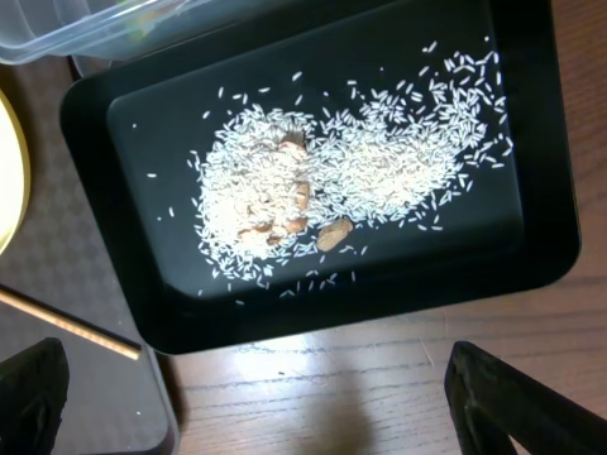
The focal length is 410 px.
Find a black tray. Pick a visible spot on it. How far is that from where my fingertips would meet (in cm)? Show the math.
Where the fingertips would meet: at (250, 376), depth: about 9.5 cm
Black tray: at (503, 250), depth: about 26.4 cm
Forward = object depth - fingertip depth = 26.4 - 9.5 = 16.9 cm
Right of the fingertips: about 16.4 cm
Down from the fingertips: about -1.8 cm
Total distance = sqrt(forward^2 + right^2 + down^2) = sqrt(16.9^2 + 16.4^2 + (-1.8)^2) = 23.6 cm
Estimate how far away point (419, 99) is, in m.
0.248
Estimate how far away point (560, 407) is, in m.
0.063
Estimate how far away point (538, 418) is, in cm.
6.3
